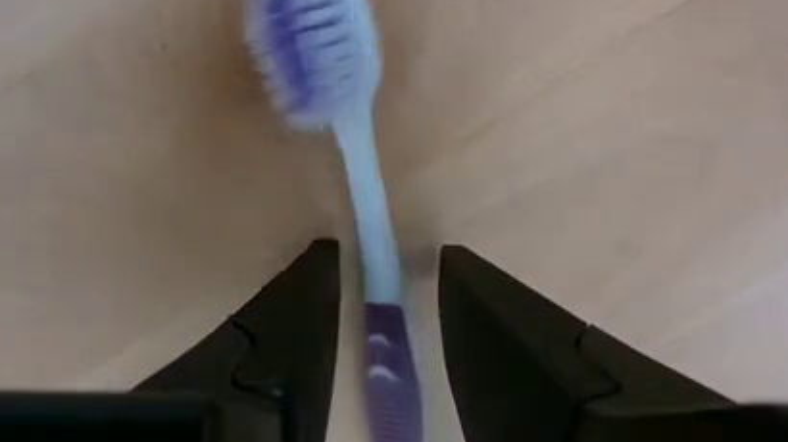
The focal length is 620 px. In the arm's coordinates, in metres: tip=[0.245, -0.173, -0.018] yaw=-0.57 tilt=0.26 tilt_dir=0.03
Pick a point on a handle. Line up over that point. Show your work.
Handle: pixel (373, 223)
Where the gripper would land: (386, 270)
Error right in the picture ≈ -0.004 m
Error up in the picture ≈ 0.012 m
Picture right, in the arm's axes = (cos(yaw), sin(yaw)) = (cos(-0.57), sin(-0.57)) = (0.842, -0.540)
Picture up, in the arm's axes = (-sin(yaw), cos(yaw)) = (0.540, 0.842)
Move = error right × picture right + error up × picture up = -0.004 × (0.842, -0.540) + 0.012 × (0.540, 0.842) = (0.003, 0.012) m
New position = tip + move = (0.245, -0.173) + (0.003, 0.012) = (0.248, -0.161) m
Length of the move = √(0.003² + 0.012²) = 0.012 m
Lined up already (within 0.02 m)? 0.012 < 0.02, so yes
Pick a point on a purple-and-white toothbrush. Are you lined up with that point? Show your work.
Purple-and-white toothbrush: pixel (323, 22)
Where the gripper would land: (386, 270)
Error right in the picture ≈ -0.013 m
Error up in the picture ≈ 0.043 m
Picture right, in the arm's axes = (cos(yaw), sin(yaw)) = (cos(-0.57), sin(-0.57)) = (0.842, -0.540)
Picture up, in the arm's axes = (-sin(yaw), cos(yaw)) = (0.540, 0.842)
Move = error right × picture right + error up × picture up = -0.013 × (0.842, -0.540) + 0.043 × (0.540, 0.842) = (0.012, 0.043) m
New position = tip + move = (0.245, -0.173) + (0.012, 0.043) = (0.257, -0.130) m
Length of the move = √(0.012² + 0.043²) = 0.045 m
Lined up (within 0.02 m)? 0.045 ≥ 0.02, so no
